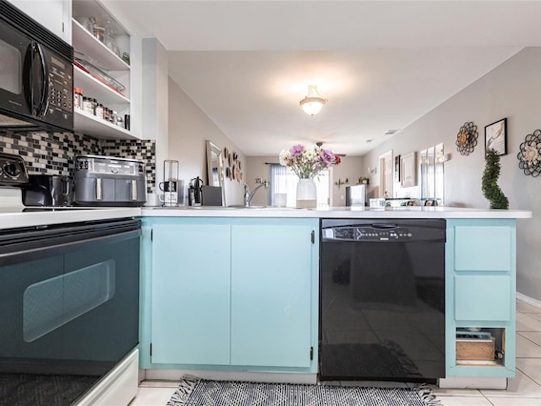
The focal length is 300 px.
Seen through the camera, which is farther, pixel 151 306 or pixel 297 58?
pixel 297 58

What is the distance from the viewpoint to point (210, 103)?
4.34m

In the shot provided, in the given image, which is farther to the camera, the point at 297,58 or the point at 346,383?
the point at 297,58

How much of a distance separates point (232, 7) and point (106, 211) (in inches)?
52.9

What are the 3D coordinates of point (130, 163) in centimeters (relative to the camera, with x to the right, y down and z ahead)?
(-80, -22, 172)

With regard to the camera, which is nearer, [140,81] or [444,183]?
[140,81]

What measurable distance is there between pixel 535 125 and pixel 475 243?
2.07 m

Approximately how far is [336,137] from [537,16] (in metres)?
4.88

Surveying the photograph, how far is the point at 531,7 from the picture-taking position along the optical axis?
161 centimetres

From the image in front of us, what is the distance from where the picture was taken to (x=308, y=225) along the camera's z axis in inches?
56.2

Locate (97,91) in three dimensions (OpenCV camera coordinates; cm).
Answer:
(-102, -66, 179)

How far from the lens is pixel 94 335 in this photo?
1.15 meters

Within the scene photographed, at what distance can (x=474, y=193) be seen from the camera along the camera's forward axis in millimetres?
3410

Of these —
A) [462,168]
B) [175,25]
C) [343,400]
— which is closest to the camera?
[343,400]

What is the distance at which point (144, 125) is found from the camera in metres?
2.05

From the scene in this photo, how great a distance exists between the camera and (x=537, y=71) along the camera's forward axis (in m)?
2.56

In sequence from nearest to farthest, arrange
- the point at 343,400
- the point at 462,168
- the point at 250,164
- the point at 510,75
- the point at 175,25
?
1. the point at 343,400
2. the point at 175,25
3. the point at 510,75
4. the point at 462,168
5. the point at 250,164

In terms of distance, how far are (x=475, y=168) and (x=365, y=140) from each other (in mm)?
3631

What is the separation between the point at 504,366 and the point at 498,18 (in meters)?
1.94

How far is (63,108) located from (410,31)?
2012 millimetres

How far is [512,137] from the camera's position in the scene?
9.28 ft

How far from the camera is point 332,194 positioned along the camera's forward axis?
370 inches

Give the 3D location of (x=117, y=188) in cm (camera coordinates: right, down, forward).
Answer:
(-84, -8, 166)
